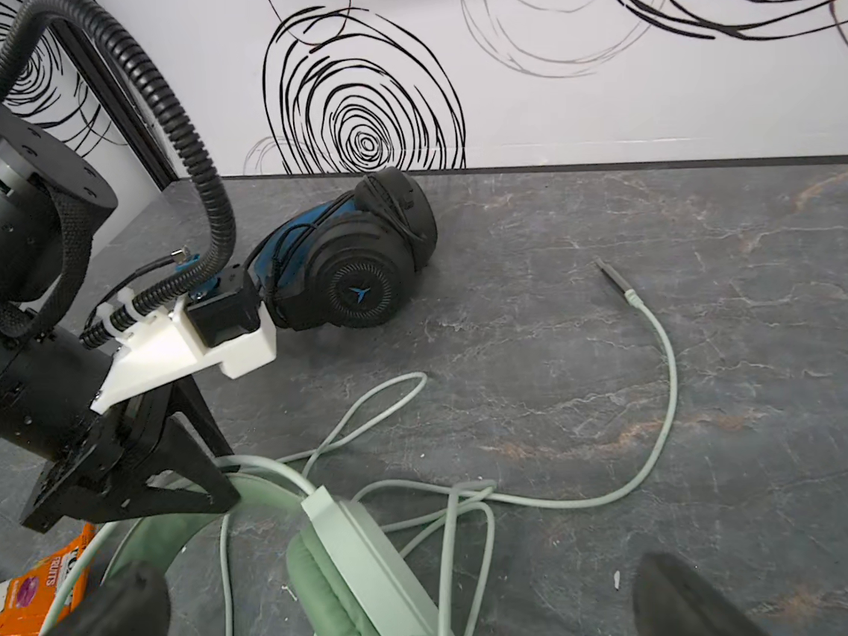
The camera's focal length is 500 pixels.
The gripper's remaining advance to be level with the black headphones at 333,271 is 32.7 cm.
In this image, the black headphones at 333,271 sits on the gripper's left.
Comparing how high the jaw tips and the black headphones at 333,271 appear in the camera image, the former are lower.
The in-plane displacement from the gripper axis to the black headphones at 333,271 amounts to 5.2 cm to the left and 8.8 cm down.
